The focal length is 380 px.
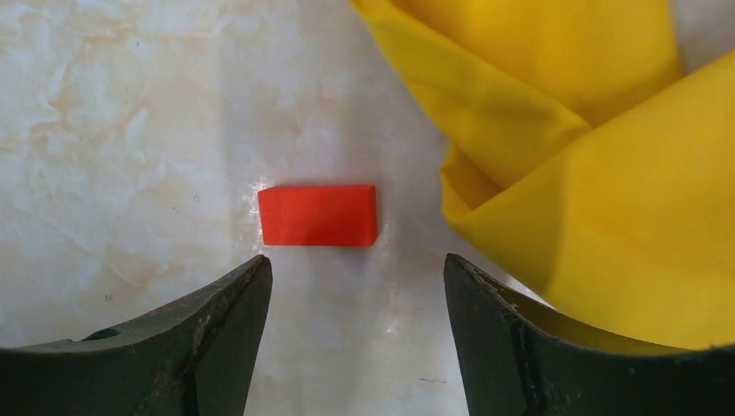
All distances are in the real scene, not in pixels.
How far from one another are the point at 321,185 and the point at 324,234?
23mm

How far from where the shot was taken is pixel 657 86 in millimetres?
117

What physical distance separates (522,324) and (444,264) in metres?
0.08

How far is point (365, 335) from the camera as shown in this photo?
0.583 feet

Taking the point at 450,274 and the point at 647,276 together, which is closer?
the point at 647,276

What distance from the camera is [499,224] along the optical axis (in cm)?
12.0

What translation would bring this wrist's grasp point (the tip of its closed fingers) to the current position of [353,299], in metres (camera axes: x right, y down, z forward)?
(-0.003, 0.021, 0.026)

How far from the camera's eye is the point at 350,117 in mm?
159

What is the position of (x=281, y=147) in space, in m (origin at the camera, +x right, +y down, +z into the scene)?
(-0.039, -0.028, 0.169)

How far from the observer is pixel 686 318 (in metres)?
0.11

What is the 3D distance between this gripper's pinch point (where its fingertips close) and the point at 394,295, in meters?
0.03

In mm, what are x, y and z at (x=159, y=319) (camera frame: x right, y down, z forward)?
(-47, 24, 83)

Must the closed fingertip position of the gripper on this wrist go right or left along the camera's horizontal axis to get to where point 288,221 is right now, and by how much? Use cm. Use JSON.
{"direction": "left", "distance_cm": 3.0}

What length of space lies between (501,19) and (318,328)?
151mm

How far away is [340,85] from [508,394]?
127 millimetres

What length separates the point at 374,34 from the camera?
5.07 inches

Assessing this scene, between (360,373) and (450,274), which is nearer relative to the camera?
(450,274)

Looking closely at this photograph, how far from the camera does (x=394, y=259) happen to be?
6.55 inches

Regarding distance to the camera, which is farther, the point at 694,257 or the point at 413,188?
the point at 413,188

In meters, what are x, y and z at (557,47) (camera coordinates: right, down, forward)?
(0.063, -0.054, 0.123)

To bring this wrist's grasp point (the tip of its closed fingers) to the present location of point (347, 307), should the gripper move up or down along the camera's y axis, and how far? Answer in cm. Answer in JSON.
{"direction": "down", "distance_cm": 2.5}

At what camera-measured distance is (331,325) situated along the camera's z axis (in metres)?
0.18

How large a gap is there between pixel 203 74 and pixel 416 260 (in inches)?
5.08

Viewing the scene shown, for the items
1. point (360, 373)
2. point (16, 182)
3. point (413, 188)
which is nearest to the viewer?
point (413, 188)

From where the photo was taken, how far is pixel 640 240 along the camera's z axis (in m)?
0.11

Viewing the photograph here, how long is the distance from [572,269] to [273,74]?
140 millimetres

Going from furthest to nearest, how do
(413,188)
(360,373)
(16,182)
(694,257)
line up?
(16,182) > (360,373) > (413,188) > (694,257)
